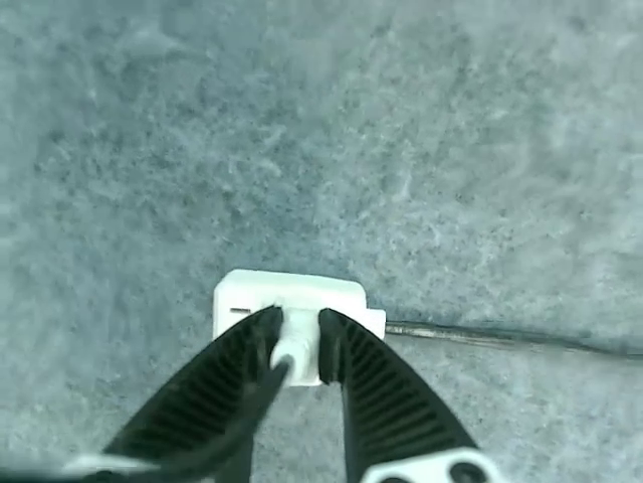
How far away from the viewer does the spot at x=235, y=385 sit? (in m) About 0.096 meters
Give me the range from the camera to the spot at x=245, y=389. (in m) About 0.097 meters
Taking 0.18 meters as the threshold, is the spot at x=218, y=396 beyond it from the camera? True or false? False
